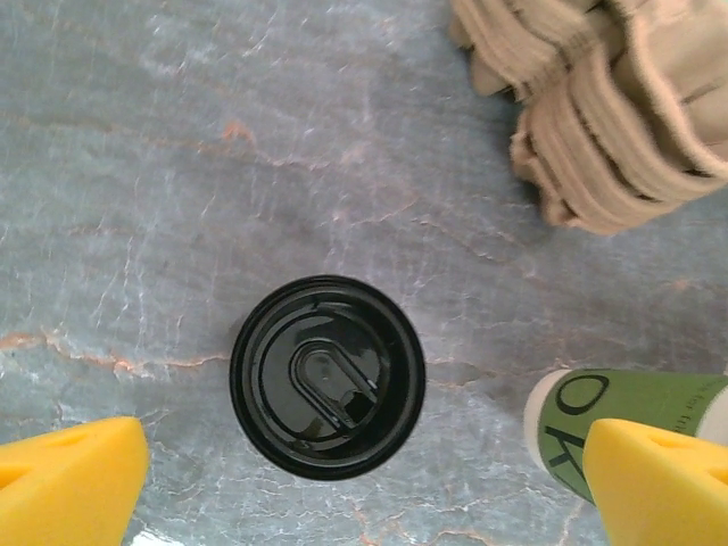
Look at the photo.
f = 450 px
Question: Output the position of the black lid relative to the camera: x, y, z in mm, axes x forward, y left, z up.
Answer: (225, 15, -52)

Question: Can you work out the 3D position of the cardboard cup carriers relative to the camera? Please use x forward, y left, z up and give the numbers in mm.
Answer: (230, -133, 89)

